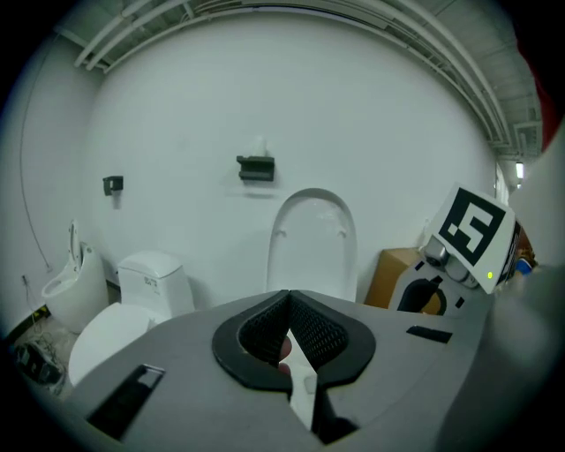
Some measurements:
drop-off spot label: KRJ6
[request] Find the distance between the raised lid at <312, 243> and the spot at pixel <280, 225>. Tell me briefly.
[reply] 15.1 cm
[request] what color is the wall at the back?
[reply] the back wall is white.
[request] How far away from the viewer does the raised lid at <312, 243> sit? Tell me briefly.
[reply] Approximately 52.5 cm.
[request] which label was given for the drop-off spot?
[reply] it's KRJ6
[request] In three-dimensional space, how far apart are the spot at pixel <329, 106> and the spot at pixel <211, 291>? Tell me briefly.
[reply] About 135.5 cm, straight-line.
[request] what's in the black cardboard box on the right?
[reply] the cardboard box on the right is brown, not black, and i can't tell what's inside it.
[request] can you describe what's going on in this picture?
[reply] it's a fisheye view from a gripper in a room with white toilets along a plain wall, dark holders mounted on the wall, and a square black and white marker off to the right.
